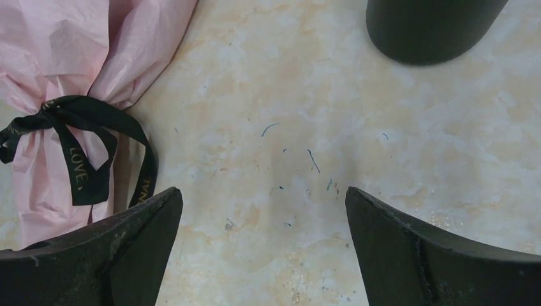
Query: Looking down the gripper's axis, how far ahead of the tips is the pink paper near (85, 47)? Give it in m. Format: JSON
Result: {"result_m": 0.167}
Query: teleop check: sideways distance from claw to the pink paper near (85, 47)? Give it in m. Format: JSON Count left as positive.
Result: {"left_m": 0.173}
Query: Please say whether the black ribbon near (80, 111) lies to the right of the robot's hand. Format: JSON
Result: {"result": false}
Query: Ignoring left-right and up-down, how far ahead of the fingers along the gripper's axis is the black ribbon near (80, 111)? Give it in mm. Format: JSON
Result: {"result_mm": 128}
